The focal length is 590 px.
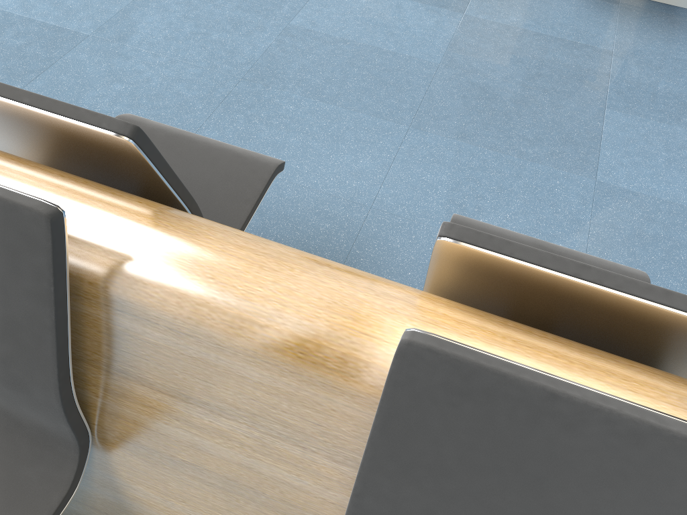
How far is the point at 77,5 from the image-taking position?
2767 millimetres

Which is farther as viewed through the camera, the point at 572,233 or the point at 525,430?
the point at 572,233

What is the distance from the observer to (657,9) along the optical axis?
3161mm

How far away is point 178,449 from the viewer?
101 cm

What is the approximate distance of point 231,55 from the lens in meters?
2.60

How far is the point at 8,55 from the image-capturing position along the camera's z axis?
2.48m

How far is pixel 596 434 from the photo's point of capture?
67cm

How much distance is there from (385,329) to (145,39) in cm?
230

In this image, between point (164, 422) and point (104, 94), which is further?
point (104, 94)

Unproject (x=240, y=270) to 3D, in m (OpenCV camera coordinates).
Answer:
(-0.15, 0.02, 0.87)

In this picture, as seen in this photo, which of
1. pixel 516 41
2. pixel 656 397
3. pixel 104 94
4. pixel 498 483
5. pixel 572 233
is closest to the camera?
pixel 498 483

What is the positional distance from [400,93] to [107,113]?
118cm

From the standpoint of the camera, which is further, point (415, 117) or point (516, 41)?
point (516, 41)

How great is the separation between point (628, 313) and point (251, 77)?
2043 millimetres

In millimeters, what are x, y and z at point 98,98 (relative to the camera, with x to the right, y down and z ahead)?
(-964, -628, 2346)

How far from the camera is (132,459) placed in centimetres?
106

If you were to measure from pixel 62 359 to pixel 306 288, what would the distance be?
0.39 metres

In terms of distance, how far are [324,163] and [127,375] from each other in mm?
1380

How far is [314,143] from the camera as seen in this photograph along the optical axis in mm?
2268

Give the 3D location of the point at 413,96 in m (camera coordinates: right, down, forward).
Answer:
(0.30, -0.68, 2.51)

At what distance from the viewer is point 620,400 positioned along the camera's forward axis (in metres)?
0.67

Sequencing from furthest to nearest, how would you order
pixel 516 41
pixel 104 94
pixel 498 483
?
1. pixel 516 41
2. pixel 104 94
3. pixel 498 483

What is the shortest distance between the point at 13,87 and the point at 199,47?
1817mm
